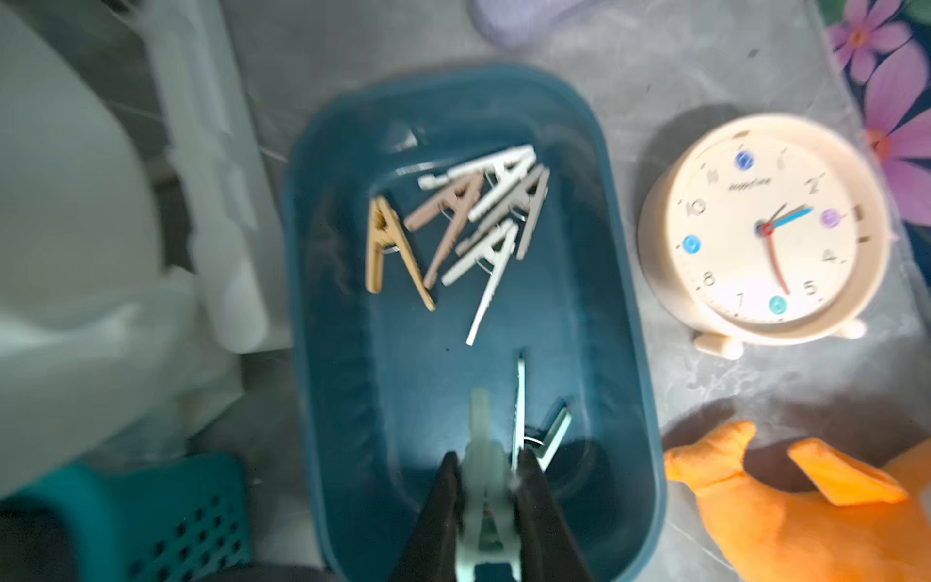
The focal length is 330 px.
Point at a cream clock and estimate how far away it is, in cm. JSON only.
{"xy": [764, 229], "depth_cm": 18.6}
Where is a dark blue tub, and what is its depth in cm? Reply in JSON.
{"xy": [389, 368], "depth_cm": 21.7}
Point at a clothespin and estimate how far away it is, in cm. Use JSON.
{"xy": [386, 233], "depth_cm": 21.2}
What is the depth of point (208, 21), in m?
0.224
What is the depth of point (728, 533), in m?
0.173
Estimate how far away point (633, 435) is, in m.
0.165
